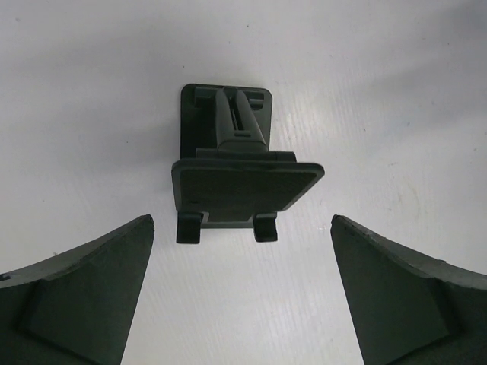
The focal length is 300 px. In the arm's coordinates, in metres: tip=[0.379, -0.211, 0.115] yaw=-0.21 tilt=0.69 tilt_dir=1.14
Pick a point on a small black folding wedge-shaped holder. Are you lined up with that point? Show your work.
Small black folding wedge-shaped holder: pixel (240, 179)
Going straight down, the gripper lands at: (235, 208)
Gap right in the picture ~ -0.002 m
Gap up in the picture ~ 0.024 m
Picture right, in the arm's axes = (cos(yaw), sin(yaw)) = (cos(-0.21), sin(-0.21)) = (0.978, -0.208)
Picture up, in the arm's axes = (-sin(yaw), cos(yaw)) = (0.208, 0.978)
Move = gap right * picture right + gap up * picture up = -0.002 * (0.978, -0.208) + 0.024 * (0.208, 0.978) = (0.003, 0.024) m
Goal = tip + move = (0.379, -0.211) + (0.003, 0.024) = (0.382, -0.187) m
Distance to move = sqrt(0.003**2 + 0.024**2) = 0.024 m
Lined up (within 0.02 m)? 0.024 >= 0.02, so no
